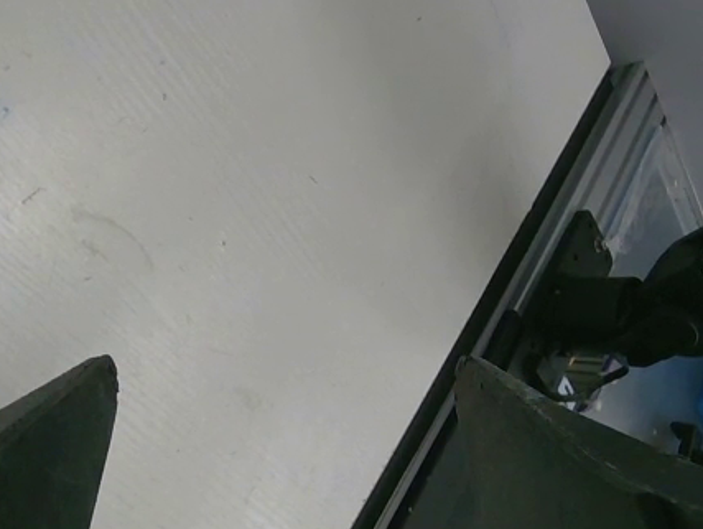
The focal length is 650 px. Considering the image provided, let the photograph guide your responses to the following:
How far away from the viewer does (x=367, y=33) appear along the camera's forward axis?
41.8 centimetres

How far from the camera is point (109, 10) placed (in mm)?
297

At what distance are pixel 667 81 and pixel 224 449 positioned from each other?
60.7 centimetres

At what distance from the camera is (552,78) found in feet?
1.880

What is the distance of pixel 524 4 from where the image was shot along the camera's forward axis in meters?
0.547

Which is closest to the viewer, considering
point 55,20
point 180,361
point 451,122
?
point 55,20

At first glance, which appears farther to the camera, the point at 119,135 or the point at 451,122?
the point at 451,122

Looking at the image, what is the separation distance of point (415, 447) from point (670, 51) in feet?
1.602

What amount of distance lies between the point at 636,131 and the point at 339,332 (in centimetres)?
44.9

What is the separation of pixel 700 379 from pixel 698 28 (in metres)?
0.388

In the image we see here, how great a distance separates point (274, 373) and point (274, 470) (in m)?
0.054

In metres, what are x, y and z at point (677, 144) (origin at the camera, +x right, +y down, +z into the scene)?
(0.355, -0.131, 0.746)

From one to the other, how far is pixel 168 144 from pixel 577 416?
0.844 feet

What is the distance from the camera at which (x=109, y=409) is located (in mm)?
140

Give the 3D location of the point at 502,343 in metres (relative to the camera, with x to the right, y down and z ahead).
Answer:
(0.113, 0.060, 0.499)

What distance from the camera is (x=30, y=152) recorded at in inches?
10.57

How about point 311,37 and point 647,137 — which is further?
point 647,137

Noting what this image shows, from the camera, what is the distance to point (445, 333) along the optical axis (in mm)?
461

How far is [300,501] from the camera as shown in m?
0.364

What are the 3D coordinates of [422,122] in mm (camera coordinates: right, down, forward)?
(47, -96, 451)

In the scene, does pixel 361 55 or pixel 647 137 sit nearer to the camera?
pixel 361 55

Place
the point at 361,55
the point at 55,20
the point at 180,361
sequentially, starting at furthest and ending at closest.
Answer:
1. the point at 361,55
2. the point at 180,361
3. the point at 55,20

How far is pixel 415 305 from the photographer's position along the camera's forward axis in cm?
44.0
